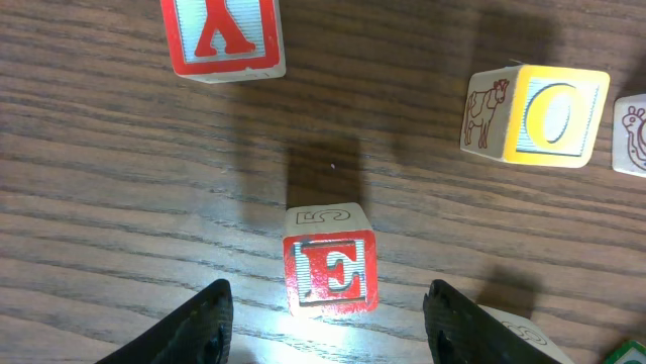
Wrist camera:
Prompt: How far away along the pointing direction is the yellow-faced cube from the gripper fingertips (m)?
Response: Approximately 0.029 meters

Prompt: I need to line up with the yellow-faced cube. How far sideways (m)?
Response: Right: 0.065 meters

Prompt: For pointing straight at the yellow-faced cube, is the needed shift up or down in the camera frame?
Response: Up

